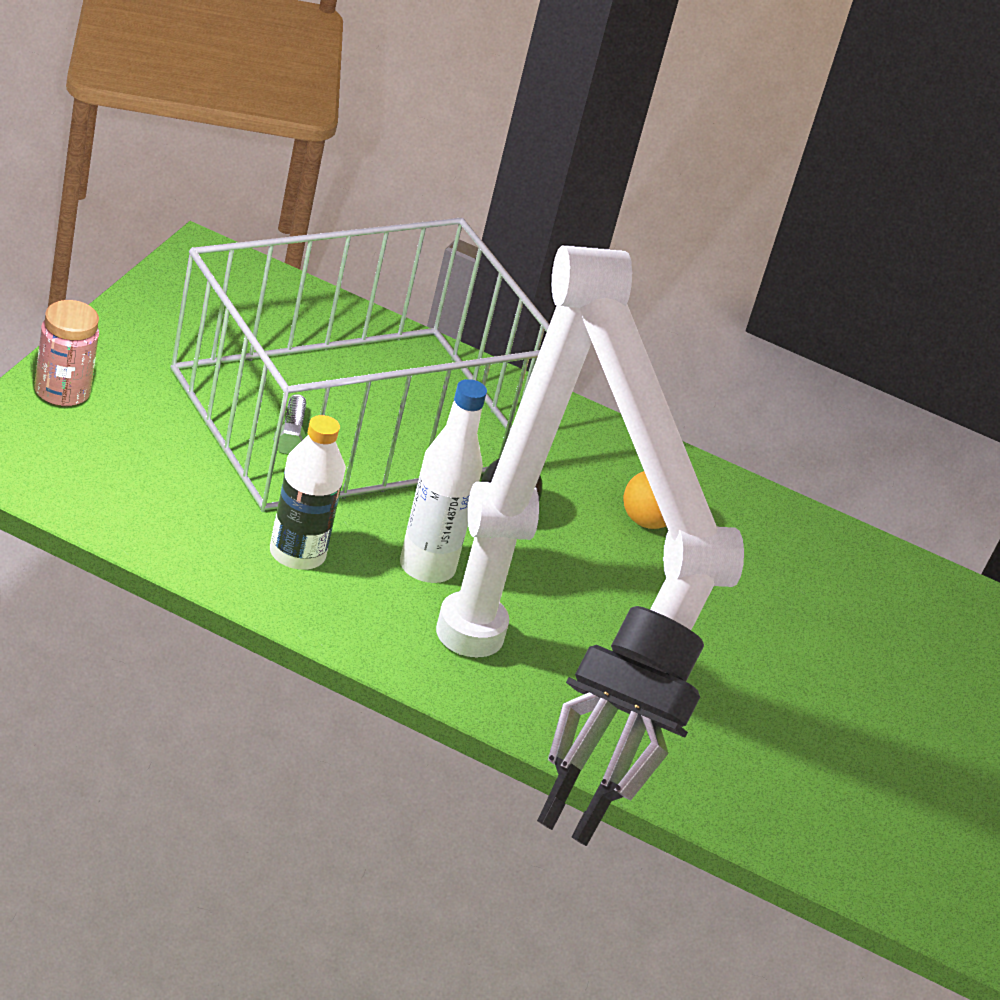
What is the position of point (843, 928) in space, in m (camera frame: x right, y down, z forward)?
(0.324, 0.405, 2.510)

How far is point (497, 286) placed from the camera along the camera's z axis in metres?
2.95

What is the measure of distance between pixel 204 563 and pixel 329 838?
3.579 ft

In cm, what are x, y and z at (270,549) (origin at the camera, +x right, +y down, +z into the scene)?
(-23.6, 5.1, 273.6)

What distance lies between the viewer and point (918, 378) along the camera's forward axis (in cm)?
482.2

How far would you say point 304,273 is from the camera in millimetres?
2938

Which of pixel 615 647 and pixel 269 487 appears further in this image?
pixel 269 487

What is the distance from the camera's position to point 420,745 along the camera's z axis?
3.89 m

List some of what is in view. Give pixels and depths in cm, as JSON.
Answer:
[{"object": "bottle", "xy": [309, 498], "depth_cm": 266.6}]

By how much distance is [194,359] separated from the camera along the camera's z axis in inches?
113.26

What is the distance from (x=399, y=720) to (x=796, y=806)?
0.40 metres

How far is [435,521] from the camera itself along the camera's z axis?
2.70 m

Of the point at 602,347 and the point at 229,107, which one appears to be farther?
the point at 229,107

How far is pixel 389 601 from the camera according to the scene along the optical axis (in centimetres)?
271.4

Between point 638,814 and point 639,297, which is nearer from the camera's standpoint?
point 638,814

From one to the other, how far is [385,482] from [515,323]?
24.0cm

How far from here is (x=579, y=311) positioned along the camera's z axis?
2351 mm

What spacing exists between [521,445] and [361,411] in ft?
1.02
